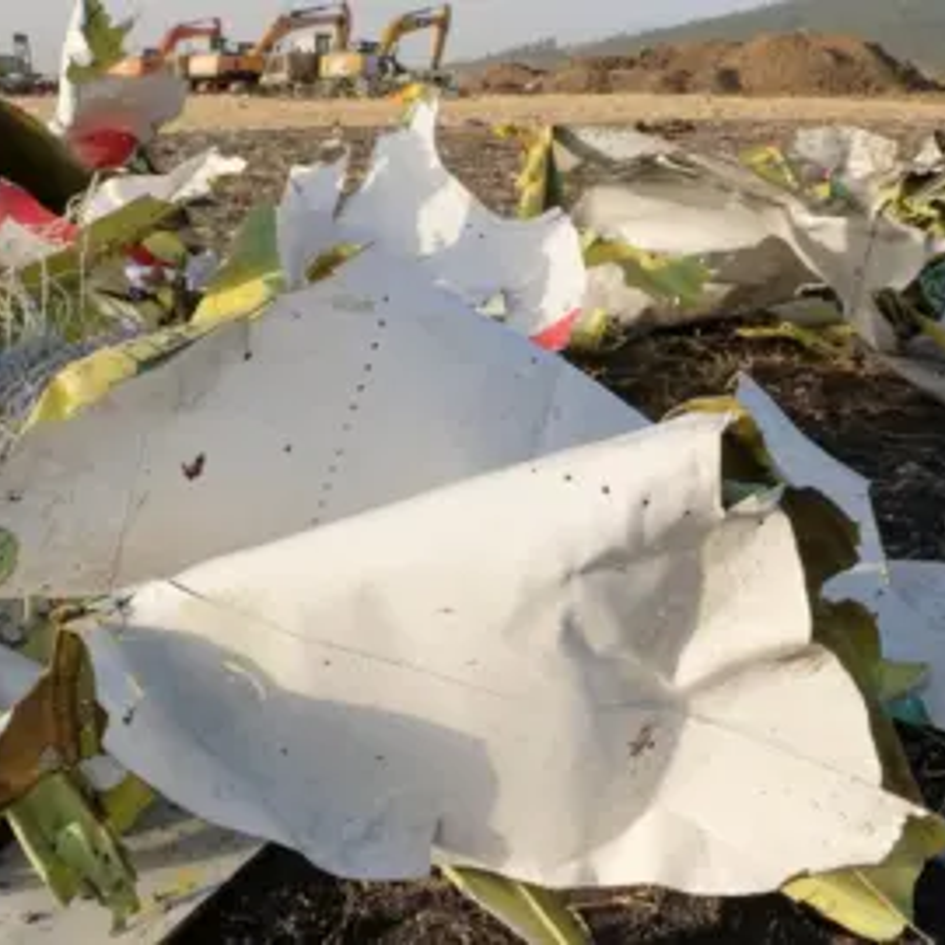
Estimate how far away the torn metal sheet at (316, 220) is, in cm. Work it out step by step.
Endpoints: (316, 162), (296, 287)
Physical size ≈ 21.7 cm
Size in the image = sqrt((316 - 296)^2 + (287 - 162)^2) = 127 px
Focal length ≈ 1430 px
Distance = focal length * physical size / size in the image = 1430 * 21.7 / 127 = 244.3 cm
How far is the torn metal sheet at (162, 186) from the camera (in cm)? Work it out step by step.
Endpoints: (78, 210), (247, 161)
Physical size ≈ 31.2 cm
Size in the image = sqrt((247 - 78)^2 + (210 - 161)^2) = 176 px
Distance = focal length * physical size / size in the image = 1430 * 31.2 / 176 = 253.5 cm
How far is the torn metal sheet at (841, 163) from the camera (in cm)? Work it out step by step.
Endpoints: (797, 129), (893, 193)
Physical size ≈ 30.4 cm
Size in the image = sqrt((893 - 797)^2 + (193 - 129)^2) = 115 px
Distance = focal length * physical size / size in the image = 1430 * 30.4 / 115 = 378.0 cm
